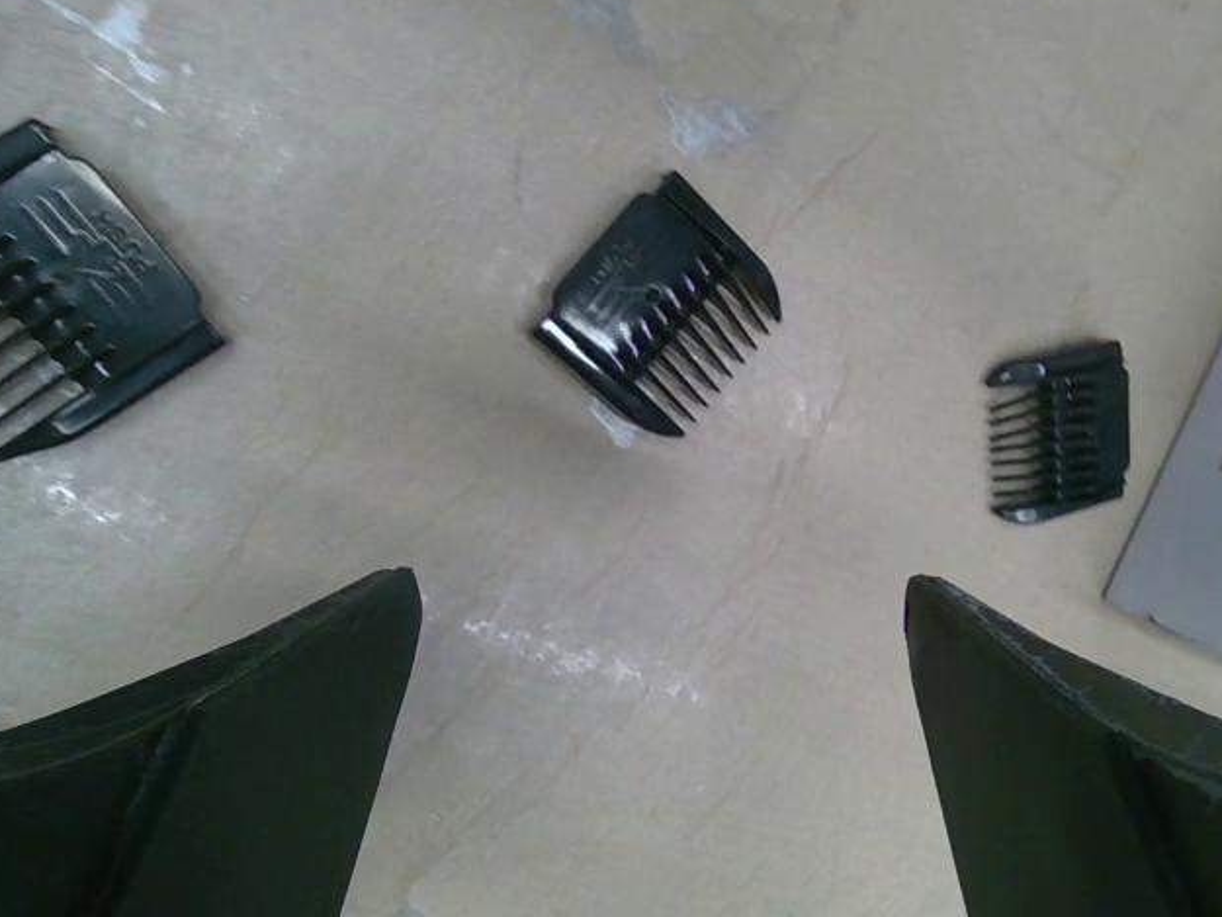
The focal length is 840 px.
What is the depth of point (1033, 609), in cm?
26.3
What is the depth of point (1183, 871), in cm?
6.4
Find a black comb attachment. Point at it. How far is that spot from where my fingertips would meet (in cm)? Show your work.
Where the fingertips would meet: at (657, 593), depth ≈ 14.8 cm
Black comb attachment: at (663, 300), depth ≈ 19.2 cm
Forward = object depth - fingertip depth = 19.2 - 14.8 = 4.4 cm
Right of the fingertips ≈ -0.1 cm
Down from the fingertips ≈ -6.0 cm
Total distance = √(forward² + right² + down²) = √(4.4² + (-0.1)² + (-6.0)²) = 7.4 cm
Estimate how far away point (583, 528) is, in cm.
20.8
